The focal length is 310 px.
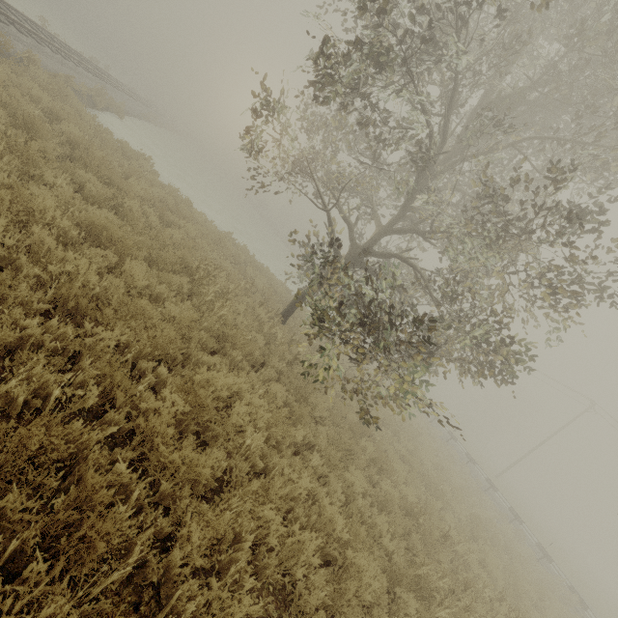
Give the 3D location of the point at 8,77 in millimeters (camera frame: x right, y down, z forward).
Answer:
(-8426, -6479, 8656)

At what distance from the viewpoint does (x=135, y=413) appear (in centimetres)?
373

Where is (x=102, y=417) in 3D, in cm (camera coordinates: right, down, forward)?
(-228, 120, 342)

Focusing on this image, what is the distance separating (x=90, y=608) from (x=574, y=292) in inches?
288

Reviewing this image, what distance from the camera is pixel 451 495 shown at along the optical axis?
38.3 feet

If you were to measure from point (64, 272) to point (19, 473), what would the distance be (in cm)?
267

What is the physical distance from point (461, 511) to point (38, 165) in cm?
1677

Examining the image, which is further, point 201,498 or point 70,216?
point 70,216

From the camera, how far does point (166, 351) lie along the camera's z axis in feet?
16.1

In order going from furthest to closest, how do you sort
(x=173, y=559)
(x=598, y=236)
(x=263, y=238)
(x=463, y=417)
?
(x=463, y=417) > (x=263, y=238) > (x=598, y=236) > (x=173, y=559)

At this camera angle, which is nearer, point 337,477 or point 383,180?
point 337,477

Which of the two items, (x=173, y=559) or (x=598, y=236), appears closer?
(x=173, y=559)

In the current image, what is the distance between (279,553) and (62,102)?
15.0 m

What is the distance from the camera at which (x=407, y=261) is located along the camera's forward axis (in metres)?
9.56

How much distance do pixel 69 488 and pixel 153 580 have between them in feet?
3.61

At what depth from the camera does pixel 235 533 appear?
361 centimetres

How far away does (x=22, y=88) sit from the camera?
8.49m

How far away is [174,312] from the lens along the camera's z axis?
5680mm

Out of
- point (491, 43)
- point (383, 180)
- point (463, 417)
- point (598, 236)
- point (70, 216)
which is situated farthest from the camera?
point (463, 417)

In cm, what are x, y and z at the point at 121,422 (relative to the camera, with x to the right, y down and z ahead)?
(-214, 129, 353)

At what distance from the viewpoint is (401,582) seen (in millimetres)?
5488

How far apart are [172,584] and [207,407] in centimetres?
195
